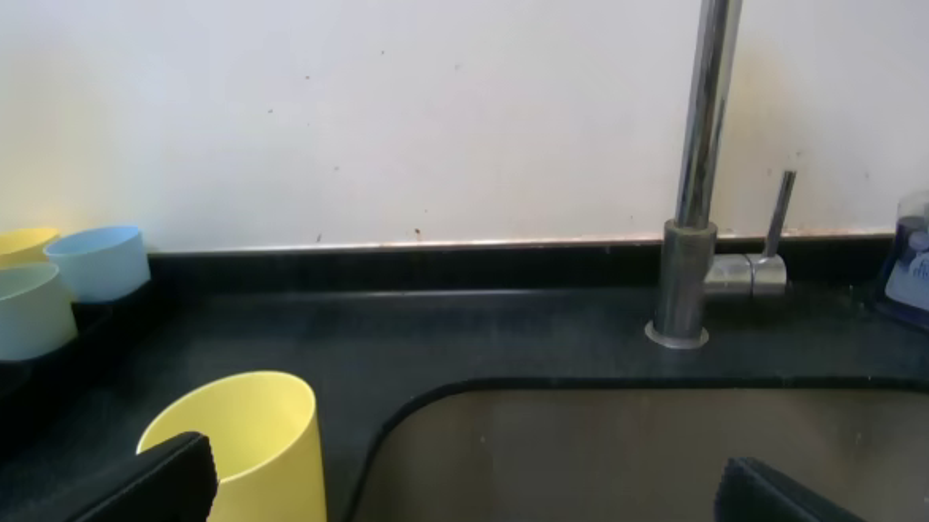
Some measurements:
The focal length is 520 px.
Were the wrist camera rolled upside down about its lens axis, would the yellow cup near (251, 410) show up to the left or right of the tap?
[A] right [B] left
[A] right
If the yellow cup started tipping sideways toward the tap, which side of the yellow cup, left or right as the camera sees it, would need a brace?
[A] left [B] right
[B] right
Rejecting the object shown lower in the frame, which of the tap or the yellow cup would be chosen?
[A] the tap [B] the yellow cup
[A] the tap
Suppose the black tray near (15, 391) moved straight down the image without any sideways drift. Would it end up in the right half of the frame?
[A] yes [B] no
[B] no
